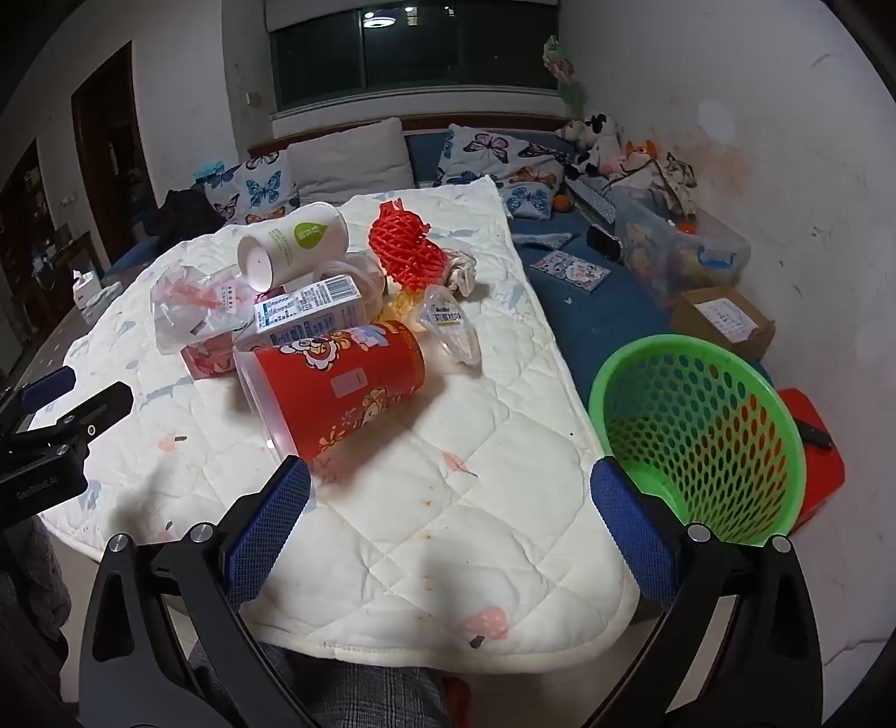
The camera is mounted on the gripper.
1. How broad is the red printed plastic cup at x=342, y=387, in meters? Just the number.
0.061
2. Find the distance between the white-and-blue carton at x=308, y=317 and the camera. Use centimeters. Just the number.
23.8
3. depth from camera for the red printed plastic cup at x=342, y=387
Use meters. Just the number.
0.190
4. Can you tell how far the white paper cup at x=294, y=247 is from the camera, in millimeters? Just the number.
246
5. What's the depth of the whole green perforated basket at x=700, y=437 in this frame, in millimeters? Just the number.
377
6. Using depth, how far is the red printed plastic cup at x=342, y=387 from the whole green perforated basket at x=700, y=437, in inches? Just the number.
18.0
